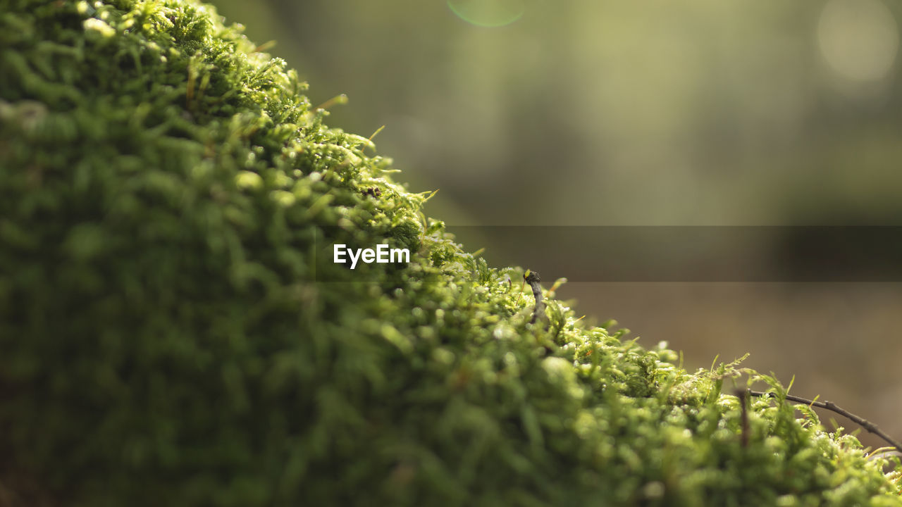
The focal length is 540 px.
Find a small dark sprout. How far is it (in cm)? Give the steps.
Location: (535, 293)
Endpoints: (531, 270), (538, 317)
Span in pixels = √((538 − 531)² + (317 − 270)²) = 48 px
Actual span ≈ 1.3 cm
Distance = focal length × actual span ÷ span in pixels = 540 × 1.3 ÷ 48 = 14.6 cm
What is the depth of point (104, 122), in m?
0.106
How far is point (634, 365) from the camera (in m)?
0.145
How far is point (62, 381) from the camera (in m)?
0.093
